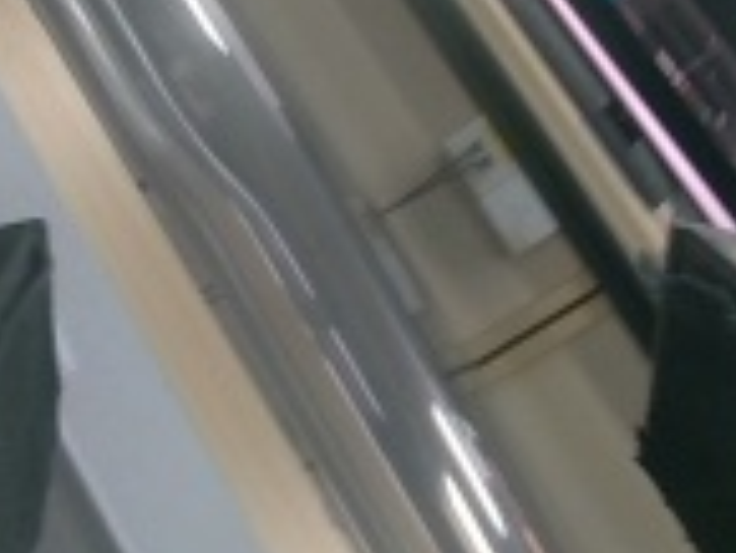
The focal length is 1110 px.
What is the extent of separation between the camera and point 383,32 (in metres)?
1.44

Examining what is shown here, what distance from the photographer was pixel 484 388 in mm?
1483

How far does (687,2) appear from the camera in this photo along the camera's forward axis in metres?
1.68

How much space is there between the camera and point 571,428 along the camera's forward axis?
4.764ft

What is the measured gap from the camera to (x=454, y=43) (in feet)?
3.51

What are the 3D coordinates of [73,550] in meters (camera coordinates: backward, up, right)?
(-0.281, -0.071, -0.077)

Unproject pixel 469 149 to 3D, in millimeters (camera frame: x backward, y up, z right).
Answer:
(-1399, 160, 124)

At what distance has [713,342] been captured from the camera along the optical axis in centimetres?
9.5

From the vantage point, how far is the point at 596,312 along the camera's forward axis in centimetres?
142.3

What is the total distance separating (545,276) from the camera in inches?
56.07

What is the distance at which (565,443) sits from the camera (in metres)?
1.46
